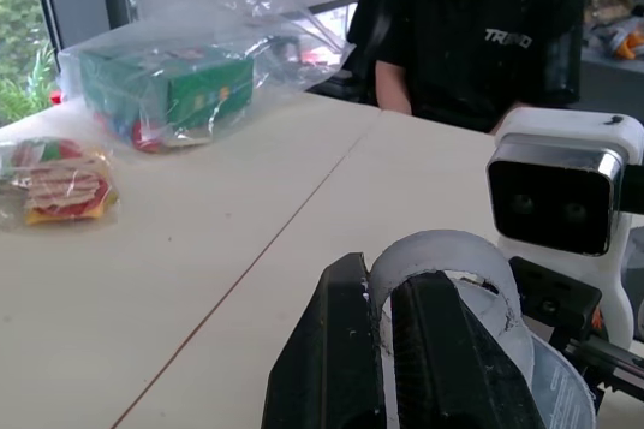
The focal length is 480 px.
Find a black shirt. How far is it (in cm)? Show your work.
Position in the image: (470, 37)
Edges: (388, 34), (562, 34)
Size in pixels = 562 - 388 = 174 px
Actual size ≈ 36.0 cm
Depth = focal length × actual size / size in pixels = 480 × 36.0 / 174 = 99.3 cm
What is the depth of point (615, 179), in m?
0.146
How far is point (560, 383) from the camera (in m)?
0.154
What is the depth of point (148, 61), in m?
0.537
